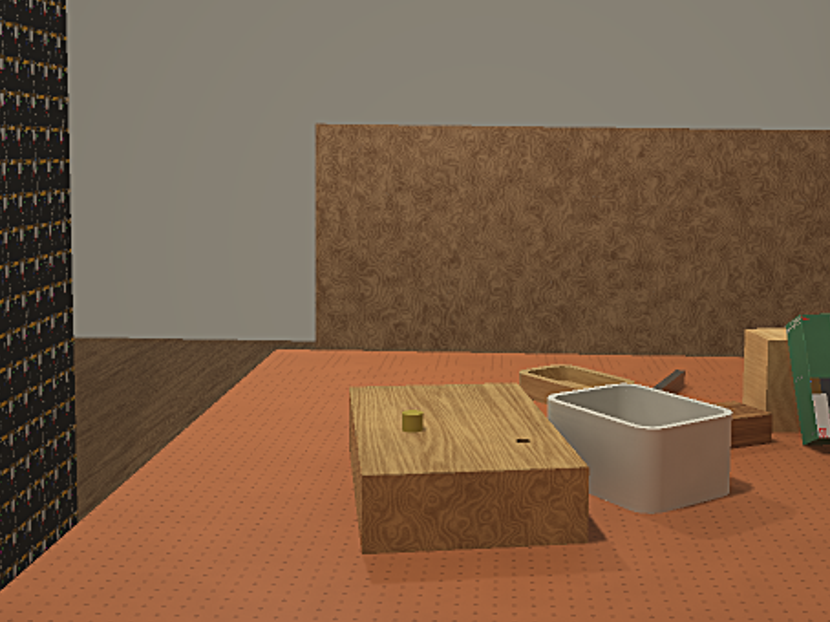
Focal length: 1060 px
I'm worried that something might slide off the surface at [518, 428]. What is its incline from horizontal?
0°

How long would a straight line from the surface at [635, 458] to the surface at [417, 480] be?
147 mm

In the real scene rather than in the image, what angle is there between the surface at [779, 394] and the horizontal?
90°

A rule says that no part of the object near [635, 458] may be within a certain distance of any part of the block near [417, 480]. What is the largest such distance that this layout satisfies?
4 mm

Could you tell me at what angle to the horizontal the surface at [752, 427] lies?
89°

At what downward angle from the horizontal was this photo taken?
9°

